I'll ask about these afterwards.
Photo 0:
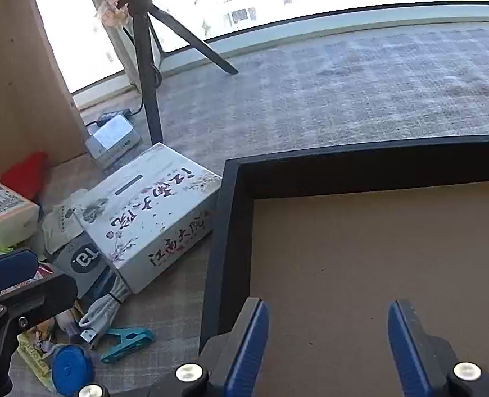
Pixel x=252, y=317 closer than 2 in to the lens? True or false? False
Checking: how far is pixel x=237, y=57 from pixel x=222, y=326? About 16.7 in
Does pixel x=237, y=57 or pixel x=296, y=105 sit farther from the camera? Pixel x=237, y=57
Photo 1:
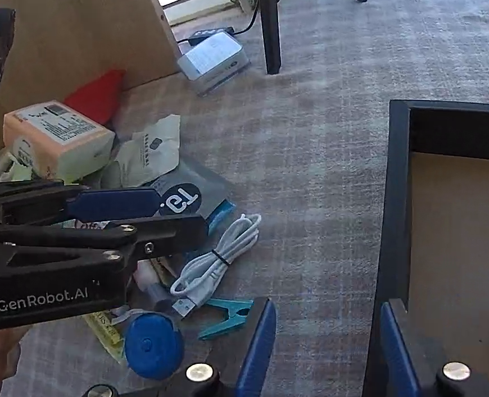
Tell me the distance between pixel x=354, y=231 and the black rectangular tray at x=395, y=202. About 2.2 in
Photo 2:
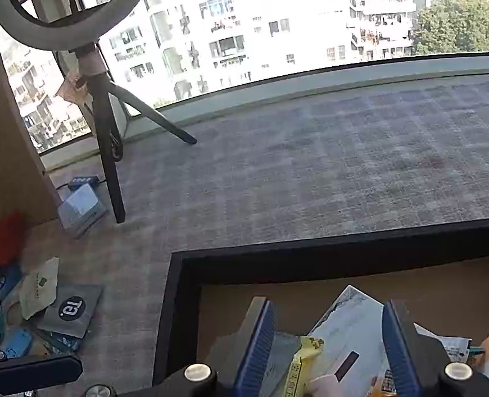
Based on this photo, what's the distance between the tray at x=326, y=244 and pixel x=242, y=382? About 8.6 in
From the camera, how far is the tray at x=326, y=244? About 11.2 in
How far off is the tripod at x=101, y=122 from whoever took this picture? About 16.0 in
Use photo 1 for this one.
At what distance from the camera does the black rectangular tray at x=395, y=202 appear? About 6.8 in
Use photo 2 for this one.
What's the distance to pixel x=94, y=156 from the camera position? About 22.9 in
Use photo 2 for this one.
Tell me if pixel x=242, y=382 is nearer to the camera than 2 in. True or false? False
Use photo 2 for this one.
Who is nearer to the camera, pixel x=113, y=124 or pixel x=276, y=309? Pixel x=276, y=309
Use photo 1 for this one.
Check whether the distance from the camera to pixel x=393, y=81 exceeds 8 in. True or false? True
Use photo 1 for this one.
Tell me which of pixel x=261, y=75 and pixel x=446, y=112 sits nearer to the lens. Pixel x=446, y=112
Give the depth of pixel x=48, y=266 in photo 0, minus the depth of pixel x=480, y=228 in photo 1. 5.9 in
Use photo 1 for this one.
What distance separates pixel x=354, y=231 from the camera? About 8.8 in
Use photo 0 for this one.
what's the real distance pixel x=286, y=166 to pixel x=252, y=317 About 7.6 in
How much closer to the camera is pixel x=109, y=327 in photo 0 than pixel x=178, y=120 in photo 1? 1.8 in
